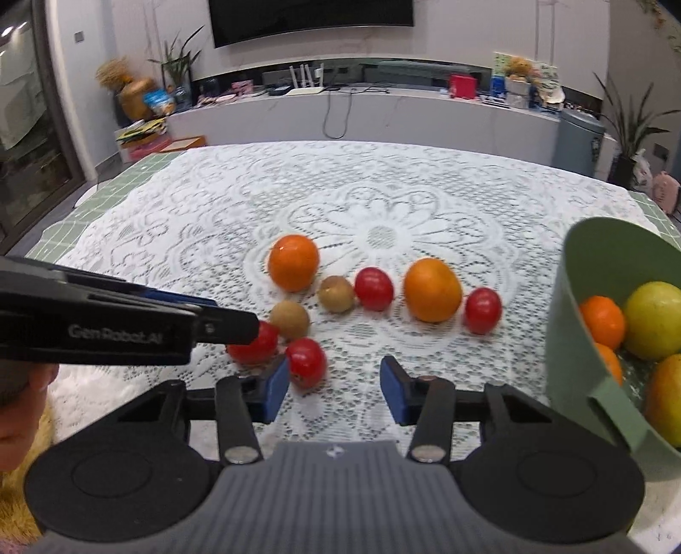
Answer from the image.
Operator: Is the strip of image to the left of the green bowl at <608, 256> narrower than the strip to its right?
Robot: no
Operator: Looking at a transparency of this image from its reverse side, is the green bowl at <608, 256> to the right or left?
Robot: left
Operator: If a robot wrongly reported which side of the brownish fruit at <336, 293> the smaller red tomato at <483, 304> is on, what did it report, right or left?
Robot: left
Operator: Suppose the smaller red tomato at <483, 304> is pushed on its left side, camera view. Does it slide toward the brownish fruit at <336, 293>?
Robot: no
